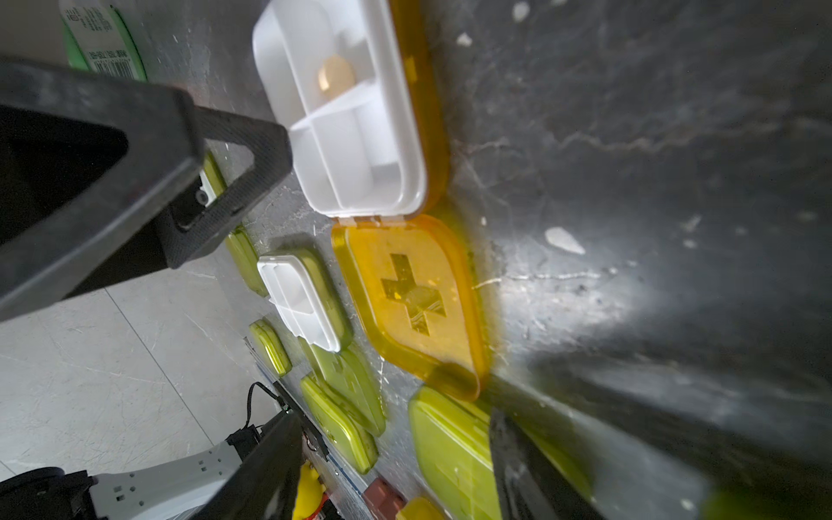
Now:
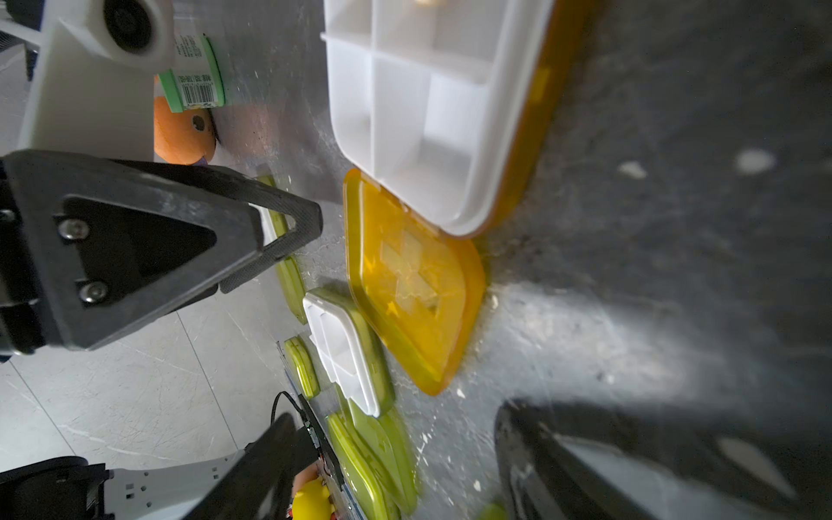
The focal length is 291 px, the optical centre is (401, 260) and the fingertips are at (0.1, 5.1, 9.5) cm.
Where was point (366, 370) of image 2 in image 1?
[322, 307]
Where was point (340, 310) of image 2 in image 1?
[291, 257]
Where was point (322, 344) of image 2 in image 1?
[281, 300]
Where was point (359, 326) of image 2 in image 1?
[310, 268]
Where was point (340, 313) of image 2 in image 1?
[292, 259]
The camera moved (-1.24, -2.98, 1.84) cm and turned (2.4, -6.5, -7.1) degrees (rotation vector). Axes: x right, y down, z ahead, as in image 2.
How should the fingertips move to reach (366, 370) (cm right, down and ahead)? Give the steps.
Same point in image 1: (322, 307)
Lens distortion: small
Corrected for the turn = (322, 307) rotated by (-2.4, 6.5, 7.1) degrees = (350, 310)
Shift in y = 310 - 370 = -60 px
Pixels from centre = 310 - 260 = 50 px
Depth = (focal length * move down - pixels from centre * move ahead) / shift = (291 * (-2.98) - 50 * 1.84) / (-60) = (-867.18 - 92) / (-60) = -959.18 / (-60) = 16.0 cm
Right of the camera: about -1.9 cm
Down from the camera: about 5.6 cm
From the fingertips = (right, down, depth) - fingertips = (-1.9, 5.6, 16.0) - (0.1, 5.1, 9.5) = (-2.0, 0.5, 6.5) cm
Would closing now pinch that exact spot? no
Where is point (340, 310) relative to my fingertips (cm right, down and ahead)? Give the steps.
Same point in image 1: (291, 257)
Lens distortion: small
Corrected for the turn = (291, 257) rotated by (-2.4, 6.5, 7.1) degrees = (328, 258)
Shift in y = 258 - 310 = -52 px
Pixels from centre = 258 - 260 = -2 px
Depth = (focal length * move down - pixels from centre * move ahead) / shift = (291 * (-2.98) - (-2) * 1.84) / (-52) = (-867.18 - (-3.68)) / (-52) = -863.5 / (-52) = 16.6 cm
Right of the camera: about -3.5 cm
Down from the camera: about 2.6 cm
From the fingertips = (right, down, depth) - fingertips = (-3.5, 2.6, 16.6) - (0.1, 5.1, 9.5) = (-3.6, -2.5, 7.1) cm
Would closing now pinch that exact spot? no
